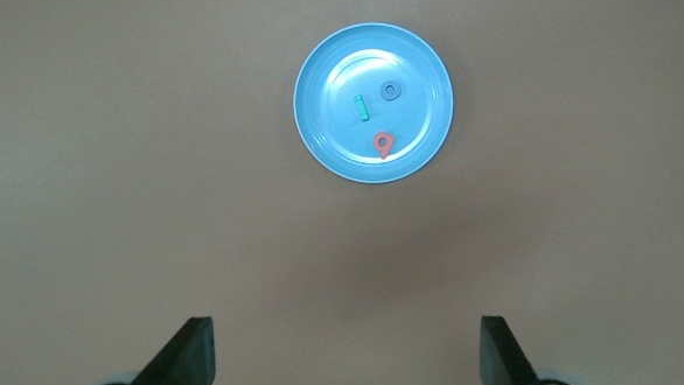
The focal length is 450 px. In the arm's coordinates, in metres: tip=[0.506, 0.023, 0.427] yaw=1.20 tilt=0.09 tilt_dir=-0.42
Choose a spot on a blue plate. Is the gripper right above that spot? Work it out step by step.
Blue plate: at (375, 97)
Going straight down, the gripper lands at: (370, 146)
Offset right in the image ≈ 0.008 m
Offset up in the image ≈ 0.063 m
Image right, in the arm's axes = (cos(yaw), sin(yaw)) = (cos(1.20), sin(1.20)) = (0.362, 0.932)
Image up, in the arm's axes = (-sin(yaw), cos(yaw)) = (-0.932, 0.362)
Move = offset right · image right + offset up · image up = 0.008 · (0.362, 0.932) + 0.063 · (-0.932, 0.362) = (-0.056, 0.030) m
Goal = tip + move = (0.506, 0.023) + (-0.056, 0.030) = (0.450, 0.053) m
Length of the move = √((-0.056)² + 0.030²) = 0.064 m
Lined up (within 0.02 m)? 0.064 ≥ 0.02, so no
